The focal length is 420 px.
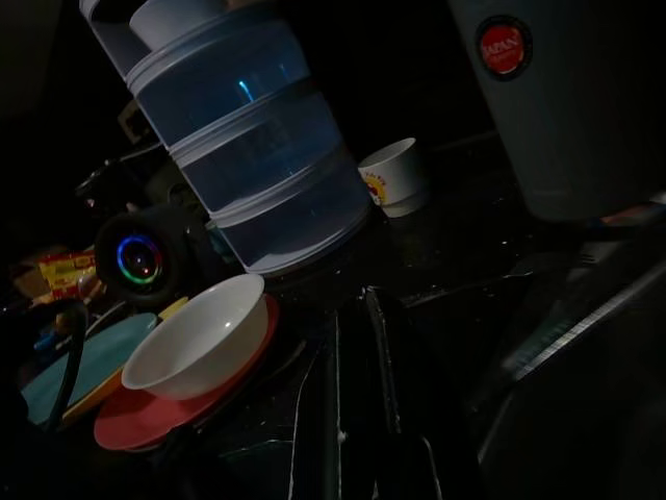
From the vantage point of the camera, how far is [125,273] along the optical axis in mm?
633

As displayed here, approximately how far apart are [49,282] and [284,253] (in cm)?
79.1

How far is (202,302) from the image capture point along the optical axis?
0.443m

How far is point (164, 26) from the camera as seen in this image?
493 millimetres

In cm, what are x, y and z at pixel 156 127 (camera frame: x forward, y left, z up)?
(54.4, 23.1, 14.5)

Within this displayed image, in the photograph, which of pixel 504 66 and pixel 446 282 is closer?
pixel 504 66

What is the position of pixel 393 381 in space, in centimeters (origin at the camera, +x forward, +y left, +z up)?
(7.1, -1.0, -2.4)

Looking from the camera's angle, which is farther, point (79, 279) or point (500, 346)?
point (79, 279)

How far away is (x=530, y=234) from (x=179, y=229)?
484 millimetres

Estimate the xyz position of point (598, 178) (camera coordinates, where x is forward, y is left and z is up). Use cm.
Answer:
(32.3, -20.8, 4.6)

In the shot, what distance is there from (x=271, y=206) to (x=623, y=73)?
396 mm

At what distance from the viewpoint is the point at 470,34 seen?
0.314 metres

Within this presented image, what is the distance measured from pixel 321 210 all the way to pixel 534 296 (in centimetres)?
33.0

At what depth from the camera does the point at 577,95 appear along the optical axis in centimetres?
29.8

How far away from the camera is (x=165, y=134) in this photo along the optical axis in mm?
547

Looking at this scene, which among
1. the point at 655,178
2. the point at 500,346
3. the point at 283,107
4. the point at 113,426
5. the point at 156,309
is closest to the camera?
the point at 500,346

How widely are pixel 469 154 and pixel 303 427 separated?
50.4 centimetres

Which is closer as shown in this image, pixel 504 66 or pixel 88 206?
pixel 504 66

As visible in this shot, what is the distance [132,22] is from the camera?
1.674ft

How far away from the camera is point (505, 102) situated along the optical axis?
1.082ft

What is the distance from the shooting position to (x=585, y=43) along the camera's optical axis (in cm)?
28.1

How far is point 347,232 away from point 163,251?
0.275 metres

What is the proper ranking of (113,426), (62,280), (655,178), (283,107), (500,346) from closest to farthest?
1. (500,346)
2. (655,178)
3. (113,426)
4. (283,107)
5. (62,280)
